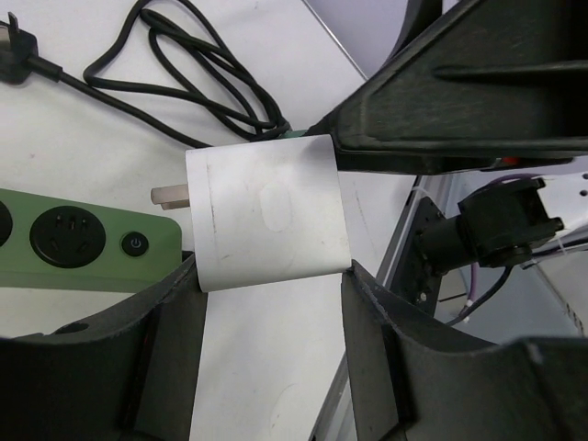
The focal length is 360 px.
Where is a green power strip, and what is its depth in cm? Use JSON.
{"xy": [60, 243], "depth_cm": 19.4}
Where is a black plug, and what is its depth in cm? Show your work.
Location: (16, 43)
Edge pixels: (18, 28), (18, 84)
Size in pixels = 84 − 28 = 56 px
Actual size ≈ 3.4 cm
Depth = focal length × actual size / size in pixels = 360 × 3.4 / 56 = 21.9 cm
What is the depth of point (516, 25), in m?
0.10
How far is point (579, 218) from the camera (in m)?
0.35
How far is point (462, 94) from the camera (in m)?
0.10
